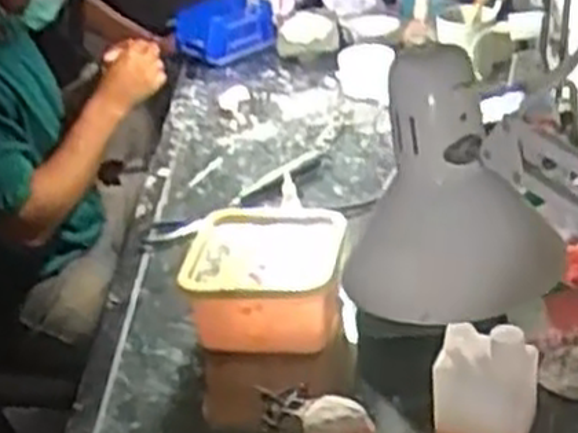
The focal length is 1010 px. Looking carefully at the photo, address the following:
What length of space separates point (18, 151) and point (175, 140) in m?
0.23

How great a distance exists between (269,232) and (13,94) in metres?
0.52

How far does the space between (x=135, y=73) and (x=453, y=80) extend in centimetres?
99.6

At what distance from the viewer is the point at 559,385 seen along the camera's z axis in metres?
1.02

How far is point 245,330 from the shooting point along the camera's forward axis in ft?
3.60

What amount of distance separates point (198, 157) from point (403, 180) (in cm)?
87.0

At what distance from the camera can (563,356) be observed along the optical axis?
1022mm

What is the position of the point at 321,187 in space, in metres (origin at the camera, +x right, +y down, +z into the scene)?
(0.045, -0.040, 1.415)

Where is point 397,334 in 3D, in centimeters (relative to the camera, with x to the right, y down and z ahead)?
(11.9, 13.1, 111.3)

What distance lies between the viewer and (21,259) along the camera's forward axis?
5.362ft

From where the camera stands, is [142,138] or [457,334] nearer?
[457,334]

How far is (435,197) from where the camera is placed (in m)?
0.67

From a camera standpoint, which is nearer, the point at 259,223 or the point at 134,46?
the point at 259,223

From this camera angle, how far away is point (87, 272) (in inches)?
65.45

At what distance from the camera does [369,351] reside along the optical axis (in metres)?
1.14

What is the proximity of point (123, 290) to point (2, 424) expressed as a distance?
0.51 m

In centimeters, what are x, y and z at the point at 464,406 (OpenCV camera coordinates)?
(16.8, 18.2, 95.6)

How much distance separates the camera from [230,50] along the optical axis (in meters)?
1.77

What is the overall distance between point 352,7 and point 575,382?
1.08m

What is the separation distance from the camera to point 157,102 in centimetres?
175.1

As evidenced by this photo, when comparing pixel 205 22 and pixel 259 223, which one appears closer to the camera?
pixel 259 223

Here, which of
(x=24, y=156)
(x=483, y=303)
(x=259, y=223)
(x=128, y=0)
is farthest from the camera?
(x=128, y=0)

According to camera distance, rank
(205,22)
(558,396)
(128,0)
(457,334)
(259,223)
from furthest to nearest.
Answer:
(128,0) > (205,22) > (259,223) > (558,396) > (457,334)
